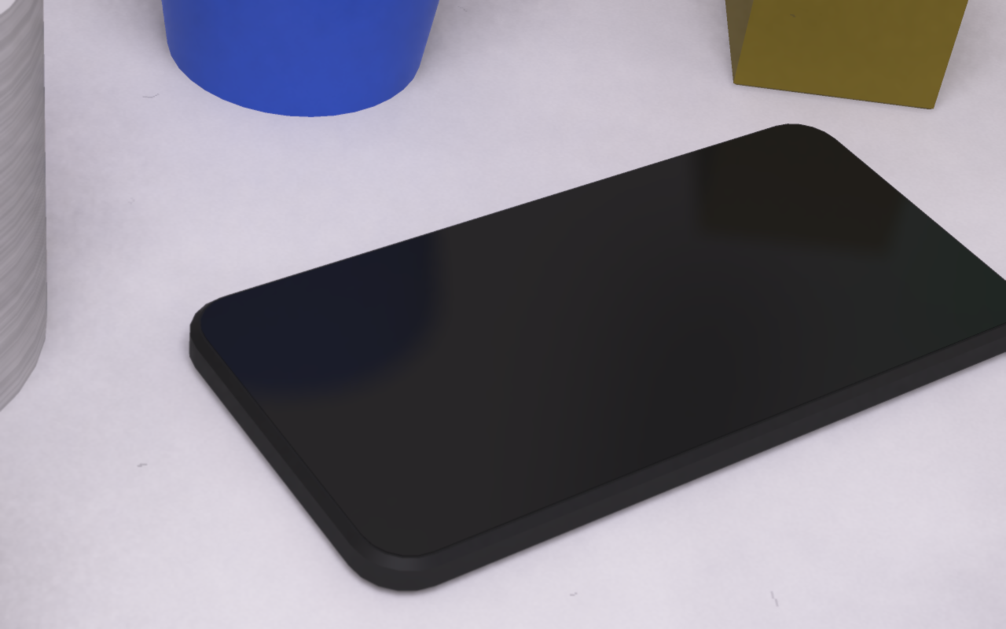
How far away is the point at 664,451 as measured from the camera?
0.379m

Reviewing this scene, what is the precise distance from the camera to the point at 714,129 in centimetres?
47.5

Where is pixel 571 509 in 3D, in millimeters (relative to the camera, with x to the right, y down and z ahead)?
(12, 34, 366)

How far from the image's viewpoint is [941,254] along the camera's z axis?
436mm

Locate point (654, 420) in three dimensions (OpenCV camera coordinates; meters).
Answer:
(0.028, 0.020, 0.385)

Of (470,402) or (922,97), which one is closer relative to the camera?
(470,402)

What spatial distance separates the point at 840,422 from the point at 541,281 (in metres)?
0.065

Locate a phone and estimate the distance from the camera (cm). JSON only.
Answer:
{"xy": [592, 348], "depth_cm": 39.8}

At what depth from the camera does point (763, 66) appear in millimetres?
486

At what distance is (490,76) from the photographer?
0.480m

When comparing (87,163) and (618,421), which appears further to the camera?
(87,163)

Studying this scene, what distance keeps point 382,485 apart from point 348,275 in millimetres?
57

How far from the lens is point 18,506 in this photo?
359mm

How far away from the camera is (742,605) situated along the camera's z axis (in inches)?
14.31

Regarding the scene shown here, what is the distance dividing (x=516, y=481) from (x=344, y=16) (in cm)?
12.2

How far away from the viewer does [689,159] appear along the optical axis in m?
0.451

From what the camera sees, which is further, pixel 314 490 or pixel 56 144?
pixel 56 144

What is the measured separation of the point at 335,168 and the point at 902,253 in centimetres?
12.1
